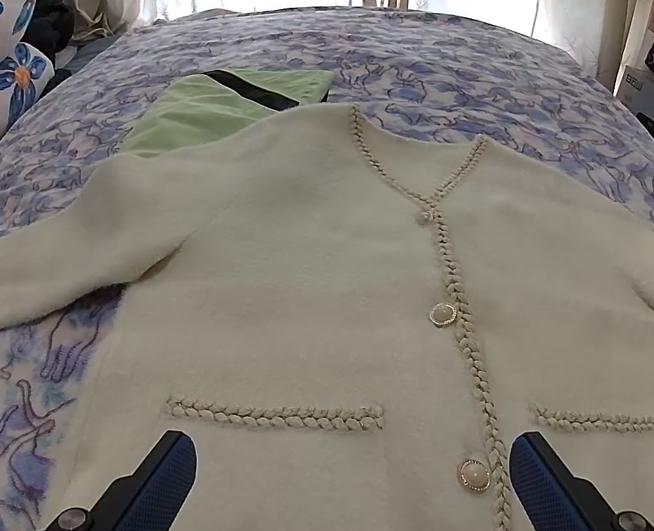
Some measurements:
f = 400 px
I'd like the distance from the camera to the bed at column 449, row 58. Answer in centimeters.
79 cm

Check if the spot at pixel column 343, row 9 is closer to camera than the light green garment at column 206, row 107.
No

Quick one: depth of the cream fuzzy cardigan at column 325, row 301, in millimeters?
329 mm

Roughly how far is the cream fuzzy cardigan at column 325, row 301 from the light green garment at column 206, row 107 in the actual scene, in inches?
14 in

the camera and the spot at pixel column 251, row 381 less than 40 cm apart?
Yes

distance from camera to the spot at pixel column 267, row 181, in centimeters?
43 cm

